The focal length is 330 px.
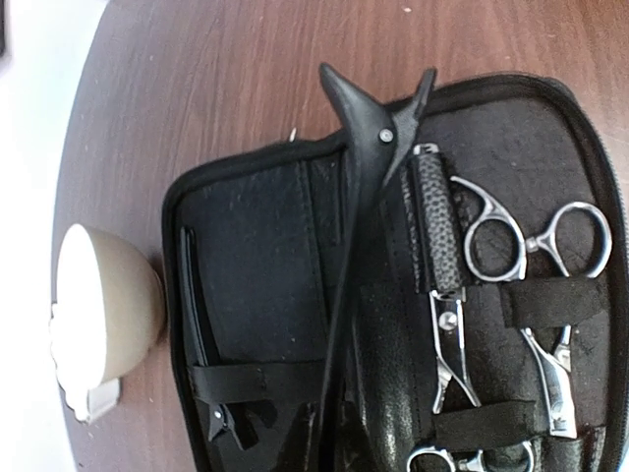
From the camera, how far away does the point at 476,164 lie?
0.12 m

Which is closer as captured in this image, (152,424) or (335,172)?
(335,172)

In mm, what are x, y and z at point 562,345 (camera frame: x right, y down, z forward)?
(85, 36, 93)

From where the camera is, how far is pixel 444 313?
11.9 cm

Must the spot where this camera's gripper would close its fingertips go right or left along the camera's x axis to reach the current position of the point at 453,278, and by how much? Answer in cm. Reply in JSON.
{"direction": "right", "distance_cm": 4.8}

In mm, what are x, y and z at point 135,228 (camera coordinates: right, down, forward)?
(-165, -15, 258)

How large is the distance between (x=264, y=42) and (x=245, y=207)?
118 mm

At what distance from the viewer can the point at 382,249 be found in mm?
136

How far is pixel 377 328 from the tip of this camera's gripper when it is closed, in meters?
0.05

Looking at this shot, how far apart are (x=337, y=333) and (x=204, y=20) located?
0.939ft

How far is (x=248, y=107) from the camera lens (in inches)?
7.53

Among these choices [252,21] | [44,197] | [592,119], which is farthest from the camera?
[44,197]

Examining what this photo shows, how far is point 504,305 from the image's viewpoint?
0.357 ft

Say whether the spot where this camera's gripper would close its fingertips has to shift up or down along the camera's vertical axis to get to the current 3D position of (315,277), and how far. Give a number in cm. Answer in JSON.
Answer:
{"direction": "up", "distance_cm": 3.9}

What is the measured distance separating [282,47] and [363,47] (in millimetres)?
57

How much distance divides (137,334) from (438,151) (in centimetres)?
20.0

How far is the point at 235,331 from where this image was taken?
0.16 metres

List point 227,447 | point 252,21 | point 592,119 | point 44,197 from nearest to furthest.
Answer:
point 592,119 < point 227,447 < point 252,21 < point 44,197

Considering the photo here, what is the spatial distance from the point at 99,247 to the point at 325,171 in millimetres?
147

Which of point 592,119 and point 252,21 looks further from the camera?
point 252,21

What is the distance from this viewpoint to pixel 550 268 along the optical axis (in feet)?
0.33

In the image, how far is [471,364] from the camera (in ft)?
0.37

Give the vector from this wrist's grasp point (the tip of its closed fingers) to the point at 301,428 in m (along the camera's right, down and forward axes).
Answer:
(-0.007, -0.007, -0.018)

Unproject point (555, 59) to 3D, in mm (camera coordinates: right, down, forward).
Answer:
(101, -81, 104)

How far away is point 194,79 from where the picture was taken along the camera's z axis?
22.6 centimetres

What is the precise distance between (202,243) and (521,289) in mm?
148
